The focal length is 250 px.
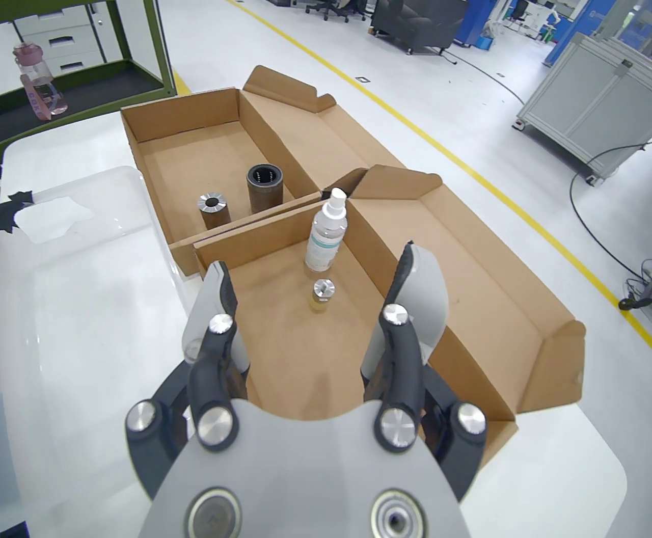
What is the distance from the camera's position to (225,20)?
255.9cm

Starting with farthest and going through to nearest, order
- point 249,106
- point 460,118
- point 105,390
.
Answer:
point 460,118, point 249,106, point 105,390

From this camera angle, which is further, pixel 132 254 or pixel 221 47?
pixel 221 47

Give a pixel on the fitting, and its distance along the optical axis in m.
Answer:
(322, 294), 0.290 m

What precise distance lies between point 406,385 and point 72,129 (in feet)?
2.310

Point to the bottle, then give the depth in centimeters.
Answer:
(327, 234), 27.7 centimeters

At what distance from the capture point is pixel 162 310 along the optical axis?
0.304 m

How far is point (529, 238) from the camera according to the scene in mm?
1388

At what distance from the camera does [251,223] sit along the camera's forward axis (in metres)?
0.311

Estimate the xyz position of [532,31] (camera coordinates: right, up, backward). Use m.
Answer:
(5.519, 5.839, -5.354)

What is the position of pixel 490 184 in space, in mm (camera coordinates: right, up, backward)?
(1199, 517, -1612)

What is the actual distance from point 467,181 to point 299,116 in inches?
59.16

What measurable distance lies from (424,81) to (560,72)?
1179mm

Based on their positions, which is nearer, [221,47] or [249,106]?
[249,106]

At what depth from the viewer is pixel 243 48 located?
2.173m

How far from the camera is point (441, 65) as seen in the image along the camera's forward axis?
9.380ft

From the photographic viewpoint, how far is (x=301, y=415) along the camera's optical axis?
261 millimetres

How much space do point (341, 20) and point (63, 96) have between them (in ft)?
13.003

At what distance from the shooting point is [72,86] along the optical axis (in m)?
0.832
